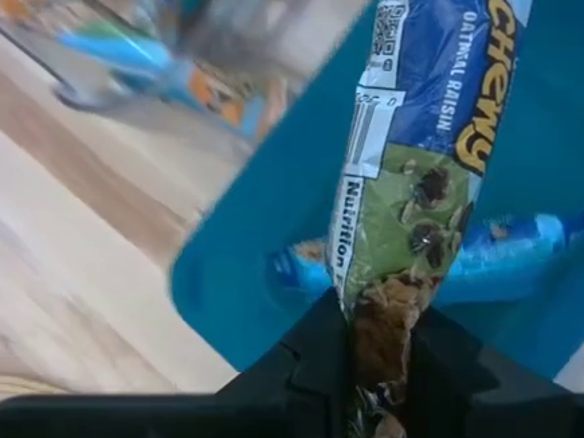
From the oatmeal-raisin bar at (x=423, y=161), how far is the wrapper at (x=383, y=301), in mm? Reply in plain English. Answer: About 27 millimeters.
Now determine: the wrapper at (x=383, y=301) or the spot at pixel (x=249, y=272), which is farther from the camera? Reply in plain English. Answer: The spot at pixel (x=249, y=272) is farther.
what is distance of the spot at pixel (x=168, y=92) to the camera
(in mm) Reply in plain English. Answer: Looks like 218 millimeters.
what depth is the oatmeal-raisin bar at (x=423, y=161) at
(in mm) Reply in plain English. Answer: It's 80 millimeters away.
Does the spot at pixel (x=243, y=269) lie beyond 100 millimeters of the camera? Answer: yes
Estimate the distance that separates the spot at pixel (x=348, y=22) and the spot at pixel (x=243, y=269). (in mm) Reply in plain English. Answer: roughly 142 millimeters
How far is it from the spot at pixel (x=249, y=272) over to the spot at pixel (x=168, y=92), in mm? Reply in plain English. Answer: Somewhere around 96 millimeters.
Which one's further back, the spot at pixel (x=348, y=22) or the spot at pixel (x=53, y=282)? Reply in plain English. Answer: It would be the spot at pixel (x=53, y=282).
